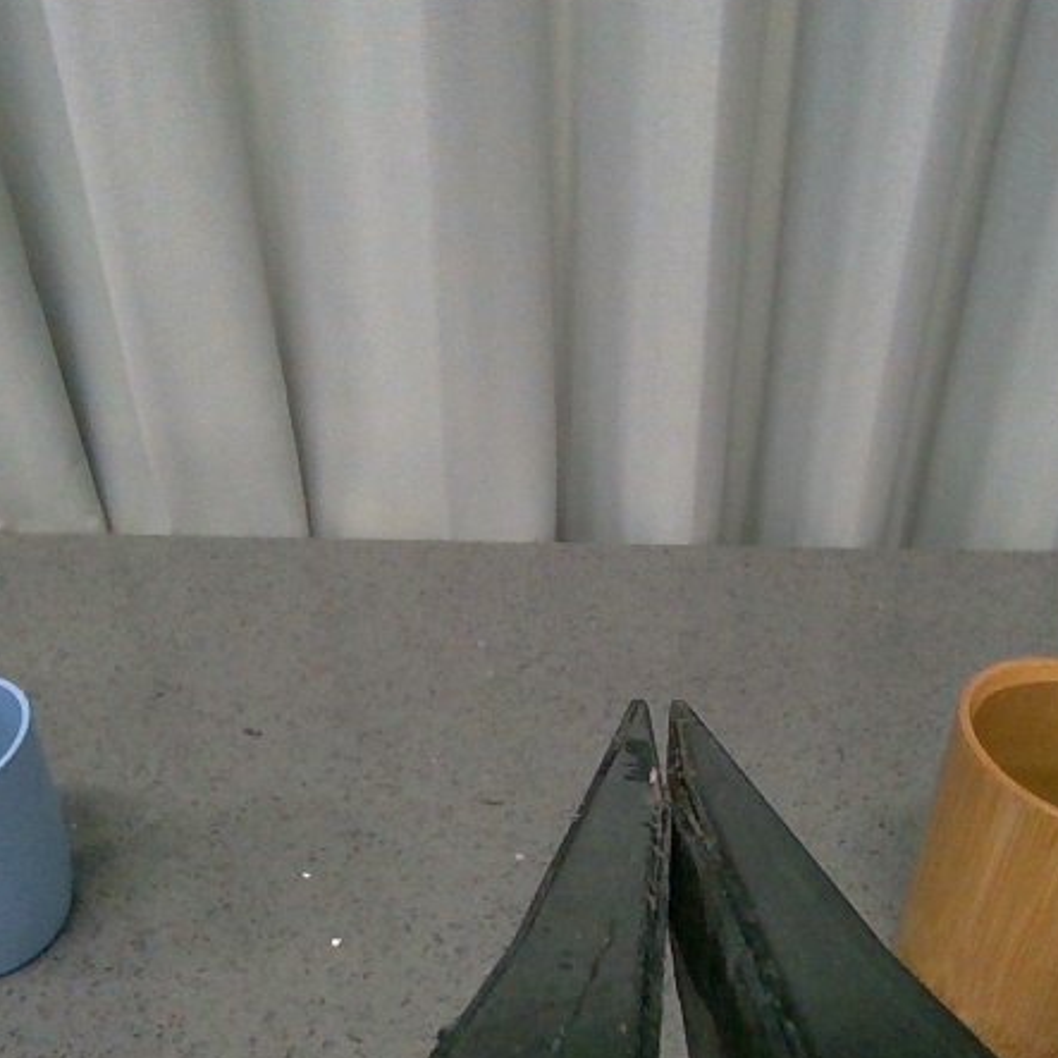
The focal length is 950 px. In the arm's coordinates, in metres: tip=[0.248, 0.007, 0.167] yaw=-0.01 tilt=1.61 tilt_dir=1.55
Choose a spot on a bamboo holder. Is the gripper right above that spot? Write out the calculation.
Bamboo holder: at (1009, 918)
Going straight down, the gripper lands: below the picture
Gap right in the picture ≈ 0.136 m
Gap up in the picture ≈ 0.133 m
Picture right, in the arm's axes = (cos(yaw), sin(yaw)) = (cos(-0.01), sin(-0.01)) = (1.000, -0.010)
Picture up, in the arm's axes = (-sin(yaw), cos(yaw)) = (0.010, 1.000)
Move = gap right × picture right + gap up × picture up = 0.136 × (1.000, -0.010) + 0.133 × (0.010, 1.000) = (0.137, 0.132) m
New position = tip + move = (0.248, 0.007) + (0.137, 0.132) = (0.385, 0.139) m
Distance to move = √(0.137² + 0.132²) = 0.190 m
Lined up (within 0.02 m)? 0.190 ≥ 0.02, so no
